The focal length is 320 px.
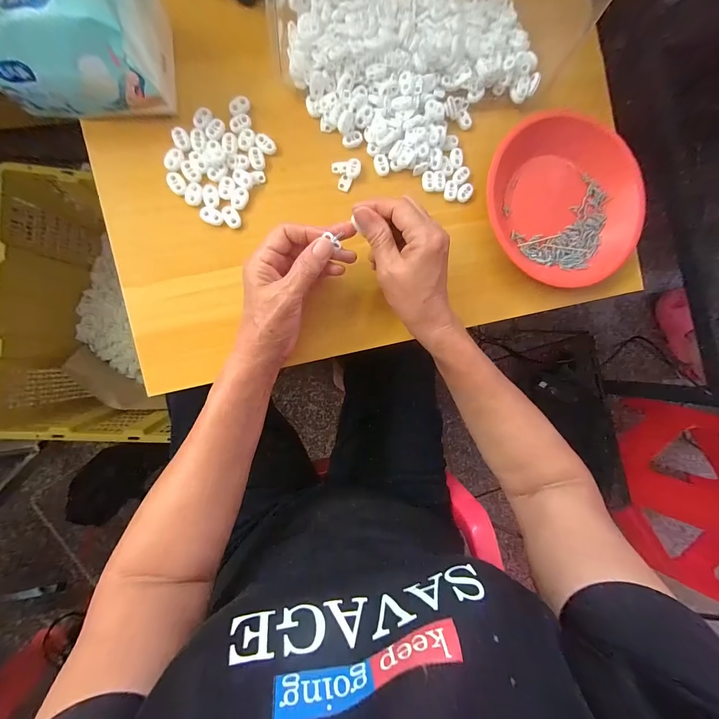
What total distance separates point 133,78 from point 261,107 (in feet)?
0.365

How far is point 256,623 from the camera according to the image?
203 millimetres

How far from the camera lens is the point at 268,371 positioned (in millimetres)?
304

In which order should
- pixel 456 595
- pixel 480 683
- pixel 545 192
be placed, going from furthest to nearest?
pixel 545 192
pixel 456 595
pixel 480 683

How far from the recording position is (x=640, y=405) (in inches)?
37.55

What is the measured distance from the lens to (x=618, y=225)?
1.263 feet

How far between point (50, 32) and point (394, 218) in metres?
0.303

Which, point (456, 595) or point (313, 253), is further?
point (313, 253)

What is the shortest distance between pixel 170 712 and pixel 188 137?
0.438 meters

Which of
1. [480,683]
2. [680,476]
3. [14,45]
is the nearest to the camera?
[480,683]

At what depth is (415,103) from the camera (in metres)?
0.344

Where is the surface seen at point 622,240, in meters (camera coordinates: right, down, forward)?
(0.312, -0.141, 0.380)

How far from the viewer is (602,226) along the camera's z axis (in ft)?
1.287

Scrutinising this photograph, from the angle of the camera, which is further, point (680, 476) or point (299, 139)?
point (680, 476)

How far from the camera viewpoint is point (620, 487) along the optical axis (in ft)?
1.999

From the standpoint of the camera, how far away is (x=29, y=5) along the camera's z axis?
9.50 inches

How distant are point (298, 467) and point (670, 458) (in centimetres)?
125.6

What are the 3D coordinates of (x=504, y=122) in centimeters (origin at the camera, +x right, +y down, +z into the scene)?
(16.9, -27.7, 37.4)

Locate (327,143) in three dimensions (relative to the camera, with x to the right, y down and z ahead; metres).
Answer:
(-0.035, -0.235, 0.348)

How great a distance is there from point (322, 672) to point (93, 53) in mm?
478

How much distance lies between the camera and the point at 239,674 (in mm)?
178

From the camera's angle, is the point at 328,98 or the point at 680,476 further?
the point at 680,476

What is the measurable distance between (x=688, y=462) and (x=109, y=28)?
1540mm
